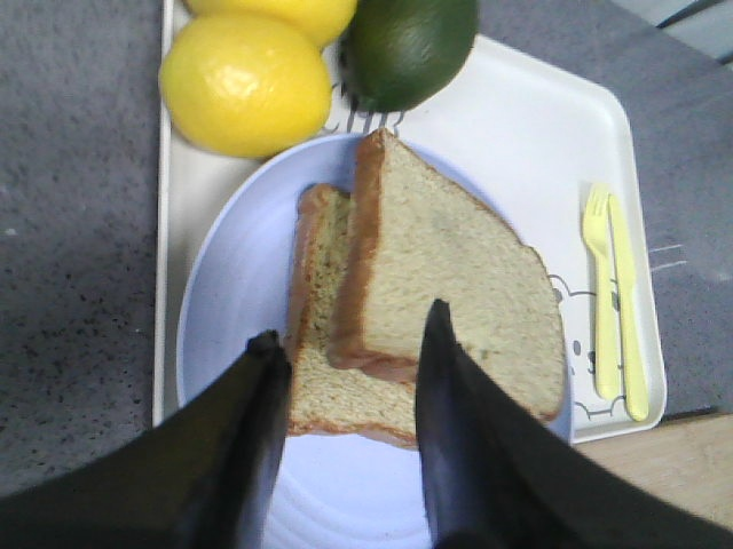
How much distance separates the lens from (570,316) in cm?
39.9

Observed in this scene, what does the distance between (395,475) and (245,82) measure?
0.193m

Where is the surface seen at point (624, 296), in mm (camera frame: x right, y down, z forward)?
(199, 37, 437)

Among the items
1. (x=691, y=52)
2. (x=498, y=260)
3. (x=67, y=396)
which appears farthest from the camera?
(x=691, y=52)

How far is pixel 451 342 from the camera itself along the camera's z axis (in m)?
0.114

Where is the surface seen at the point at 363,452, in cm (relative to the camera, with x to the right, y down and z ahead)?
(-0.2, 9.6, 26.5)

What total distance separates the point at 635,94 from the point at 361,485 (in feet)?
1.463

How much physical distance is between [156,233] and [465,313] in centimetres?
14.0

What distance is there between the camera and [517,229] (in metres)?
0.387

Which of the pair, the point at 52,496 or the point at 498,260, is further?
the point at 498,260

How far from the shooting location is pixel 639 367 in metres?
0.425

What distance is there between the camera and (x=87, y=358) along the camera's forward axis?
222mm

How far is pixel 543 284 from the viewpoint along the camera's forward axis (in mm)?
310

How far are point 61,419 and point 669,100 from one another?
58.7 cm

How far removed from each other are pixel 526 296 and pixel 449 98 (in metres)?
0.150

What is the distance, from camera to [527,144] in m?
0.409

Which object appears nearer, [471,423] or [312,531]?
[471,423]

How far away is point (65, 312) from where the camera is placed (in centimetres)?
22.1

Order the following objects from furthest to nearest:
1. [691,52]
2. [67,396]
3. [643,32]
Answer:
[691,52], [643,32], [67,396]

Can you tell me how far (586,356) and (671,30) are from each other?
39.1 centimetres

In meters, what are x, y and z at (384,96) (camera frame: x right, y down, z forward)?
(0.009, -0.081, 0.298)

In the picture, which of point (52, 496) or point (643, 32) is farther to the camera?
point (643, 32)

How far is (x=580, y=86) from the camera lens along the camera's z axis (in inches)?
17.75
